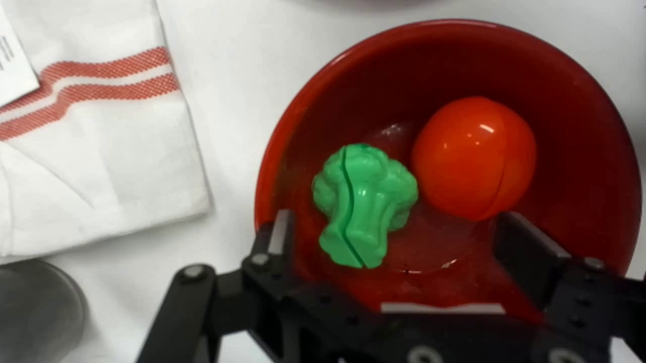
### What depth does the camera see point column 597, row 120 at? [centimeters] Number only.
14.8

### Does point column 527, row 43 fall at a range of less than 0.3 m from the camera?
Yes

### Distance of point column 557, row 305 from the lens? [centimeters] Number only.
9.1

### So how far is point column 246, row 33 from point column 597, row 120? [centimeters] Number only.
17.3

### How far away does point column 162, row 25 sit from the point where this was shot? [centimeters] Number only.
20.8

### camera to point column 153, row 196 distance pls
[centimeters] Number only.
19.6

